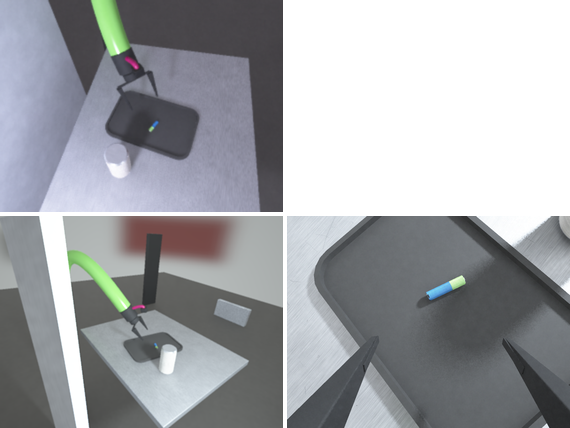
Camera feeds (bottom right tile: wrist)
- What is the distance between the camera and the spot at pixel 323,272, in centimeters?
- I'd estimate 23.9 centimeters.
- Which is nearer to the camera, would you say: the spot at pixel 309,228 or the battery seen at 445,287?
- The battery seen at 445,287, I think.
- farther from camera: the spot at pixel 480,343 or the spot at pixel 417,224?
- The spot at pixel 417,224, by depth.
- Estimate the real-world distance between the battery seen at 445,287 and the tray seen at 452,329. I need it in centimeters.
- roughly 4.5 centimeters
- How far does the tray seen at 452,329 lie from the point of view of this shot, in centimeters?
- It's 20.4 centimeters away.
- What distance separates the spot at pixel 406,392 from the camera, in centimeters?
- The depth is 19.7 centimeters.
- dist the spot at pixel 480,343 to the spot at pixel 294,264, in centimeters?
- Estimated: 26.4 centimeters.
